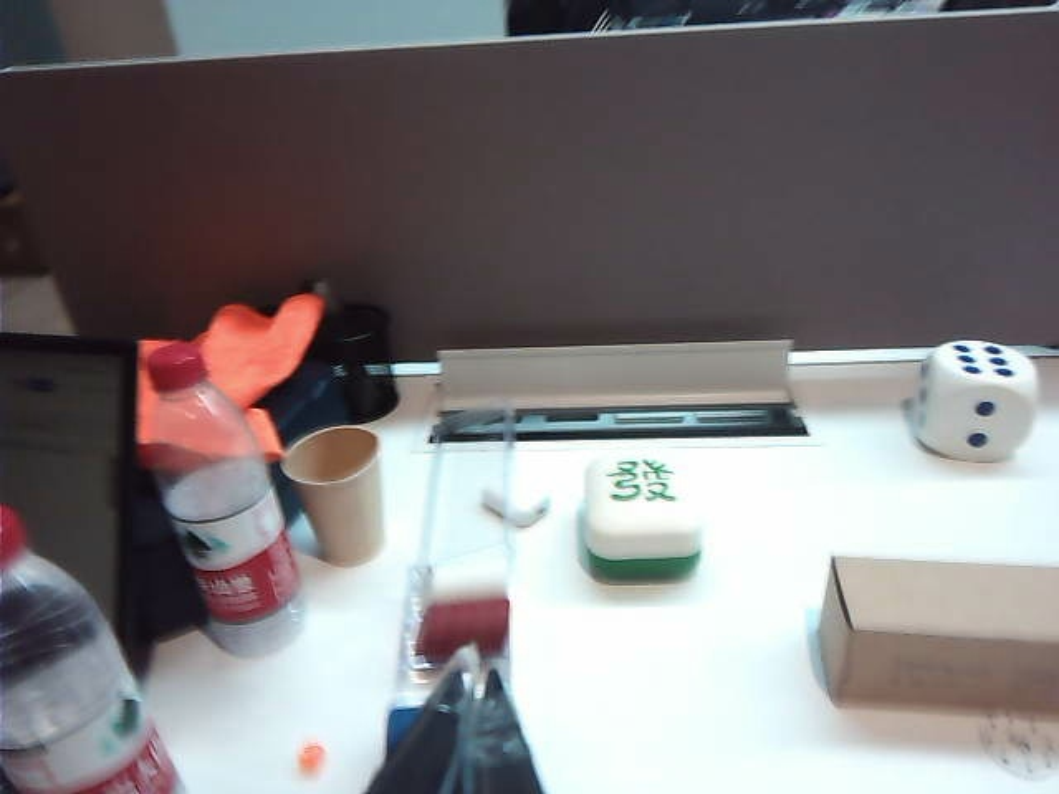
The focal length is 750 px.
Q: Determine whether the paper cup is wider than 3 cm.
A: yes
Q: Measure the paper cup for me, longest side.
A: approx. 10.9 cm
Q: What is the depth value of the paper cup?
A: approx. 60.2 cm
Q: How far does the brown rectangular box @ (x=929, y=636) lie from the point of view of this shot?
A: approx. 42.9 cm
